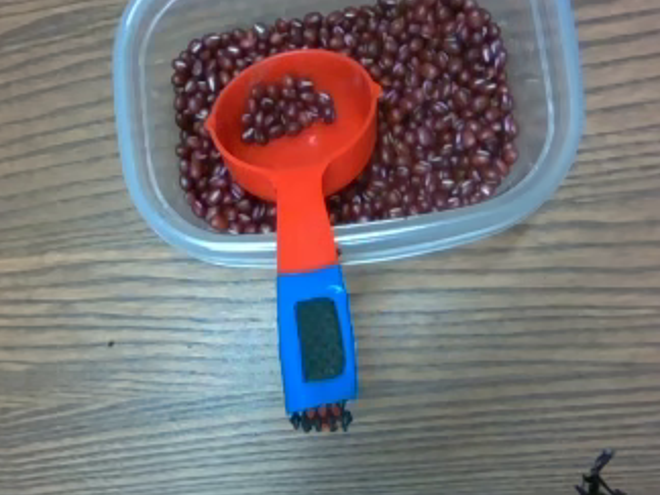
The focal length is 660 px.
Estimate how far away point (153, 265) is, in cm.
31.1
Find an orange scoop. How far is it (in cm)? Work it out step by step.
Position in the image: (296, 170)
Endpoints: (244, 189), (375, 123)
Span in the image = sqrt((375 - 244)^2 + (189 - 123)^2) = 147 px
Real span: about 5.5 cm
Depth = focal length * real span / span in the image = 660 * 5.5 / 147 = 24.7 cm
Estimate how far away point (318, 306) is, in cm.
20.7
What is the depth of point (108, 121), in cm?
31.9
